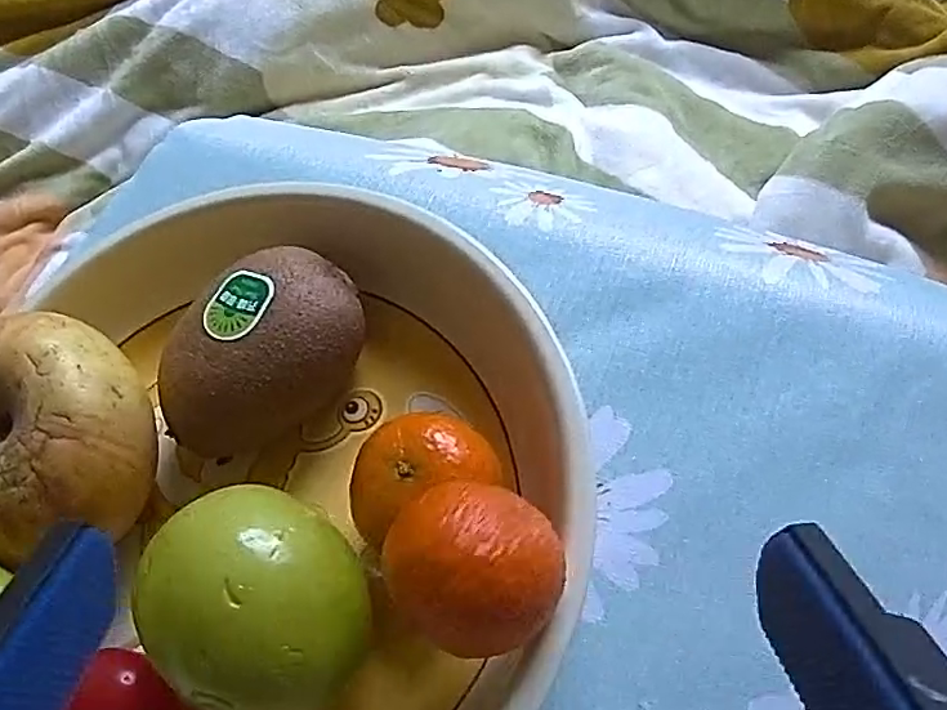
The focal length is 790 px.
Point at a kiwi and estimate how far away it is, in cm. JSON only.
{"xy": [262, 361], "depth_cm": 19.9}
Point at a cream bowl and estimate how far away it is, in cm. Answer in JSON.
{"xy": [558, 412], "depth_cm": 17.7}
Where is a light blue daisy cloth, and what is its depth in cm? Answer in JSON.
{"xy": [880, 464], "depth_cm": 18.4}
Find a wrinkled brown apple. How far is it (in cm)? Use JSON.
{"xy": [30, 438], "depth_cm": 17.4}
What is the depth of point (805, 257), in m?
0.237
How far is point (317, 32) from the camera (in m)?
0.605
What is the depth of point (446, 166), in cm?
29.0
